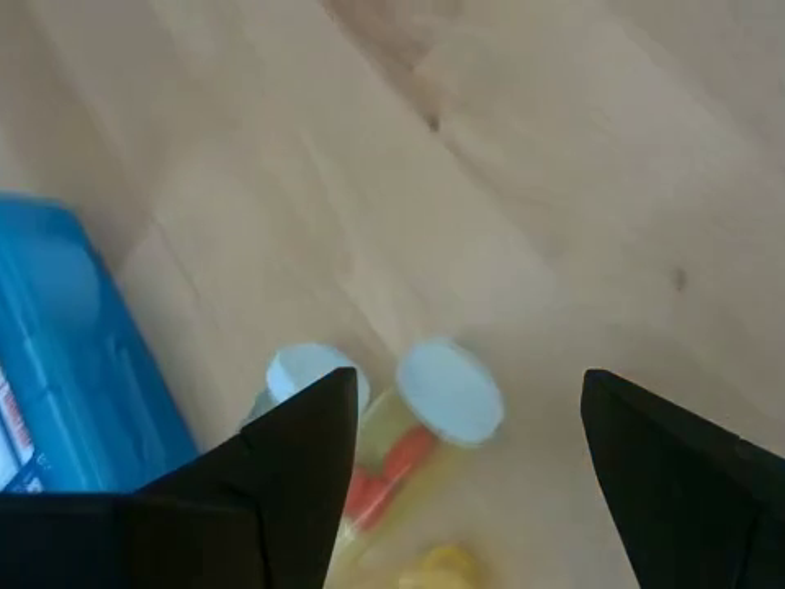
(1) Tool tip moves 3 cm along its heading. Still short of the white cap @ (305, 360) afterwards? Write 1 for yes and 0 for no.
Solution: 1
(2) left or right of the gripper, the blue first-aid box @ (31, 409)?
Solution: Left.
(3) How far across, left or right, is the white cap @ (305, 360) from the jaws (centimetres)?
Solution: 4.9 cm left.
(4) How far forward is the blue first-aid box, measured from the fingertips along where the gripper points (centimetres)?
Solution: 5.8 cm.
